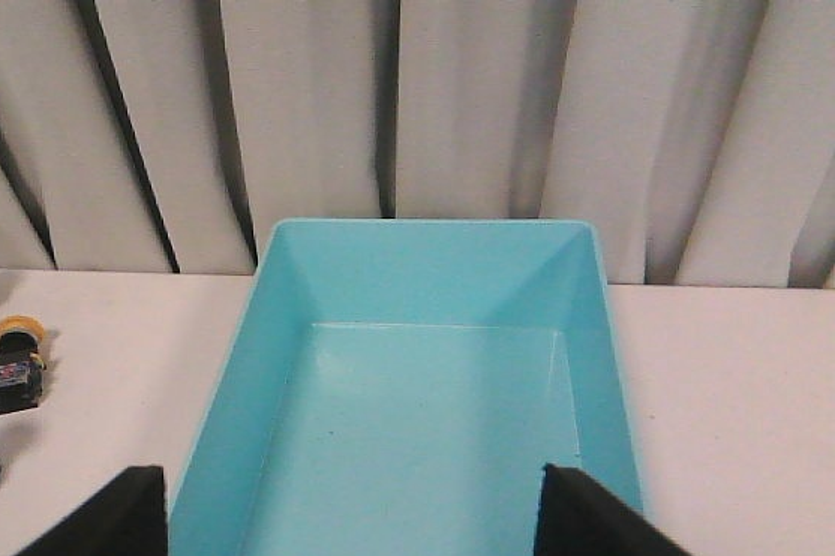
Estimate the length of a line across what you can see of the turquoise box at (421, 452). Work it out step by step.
Real span ≈ 23.1 cm
Edges: (201, 431), (635, 474)
Span in the image = √((635 - 201)² + (474 - 431)²) = 436 px
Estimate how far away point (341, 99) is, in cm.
53.4
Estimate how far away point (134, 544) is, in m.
0.099
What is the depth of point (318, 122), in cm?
54.5
